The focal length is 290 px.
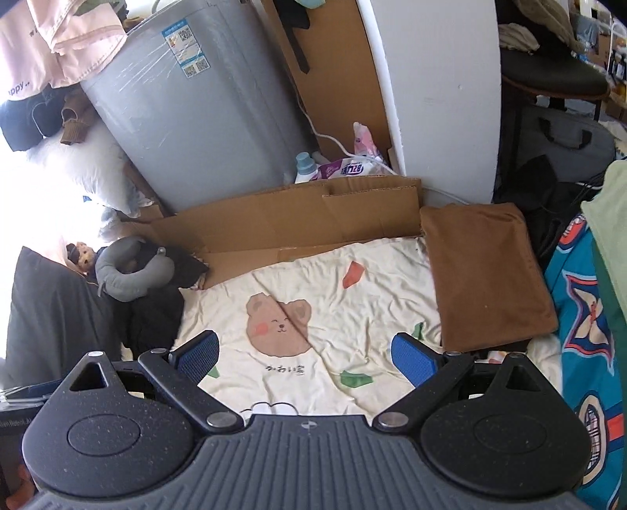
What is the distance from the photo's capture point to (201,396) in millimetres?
67

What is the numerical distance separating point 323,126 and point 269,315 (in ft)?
2.10

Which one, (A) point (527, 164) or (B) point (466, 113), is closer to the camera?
(B) point (466, 113)

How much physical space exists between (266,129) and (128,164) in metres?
0.49

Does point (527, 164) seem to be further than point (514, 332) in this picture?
Yes

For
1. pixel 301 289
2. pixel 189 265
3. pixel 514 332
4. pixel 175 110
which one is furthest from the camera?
pixel 189 265

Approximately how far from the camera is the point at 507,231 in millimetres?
576

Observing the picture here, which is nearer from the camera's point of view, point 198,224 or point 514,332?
point 514,332

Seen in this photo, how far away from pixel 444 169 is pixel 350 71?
418mm

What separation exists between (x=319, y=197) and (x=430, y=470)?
75.5cm

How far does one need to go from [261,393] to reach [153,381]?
2.235 ft

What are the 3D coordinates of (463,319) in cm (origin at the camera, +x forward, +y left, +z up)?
(53.9, -31.9, -11.3)

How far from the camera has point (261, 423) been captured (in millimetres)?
58

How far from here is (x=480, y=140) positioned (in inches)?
21.32

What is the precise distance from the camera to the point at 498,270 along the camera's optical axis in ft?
1.79

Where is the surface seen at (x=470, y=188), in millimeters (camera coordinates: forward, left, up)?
(656, -419, 198)

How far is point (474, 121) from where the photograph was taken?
1.666 feet

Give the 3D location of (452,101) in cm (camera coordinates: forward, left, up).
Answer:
(48.2, -29.7, 33.8)

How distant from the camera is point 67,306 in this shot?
2.327ft

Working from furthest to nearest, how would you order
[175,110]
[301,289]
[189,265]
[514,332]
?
[189,265] > [301,289] > [175,110] > [514,332]

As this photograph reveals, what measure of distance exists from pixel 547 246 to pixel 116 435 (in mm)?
761

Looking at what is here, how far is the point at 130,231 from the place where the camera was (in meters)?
0.96

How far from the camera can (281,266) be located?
902 mm
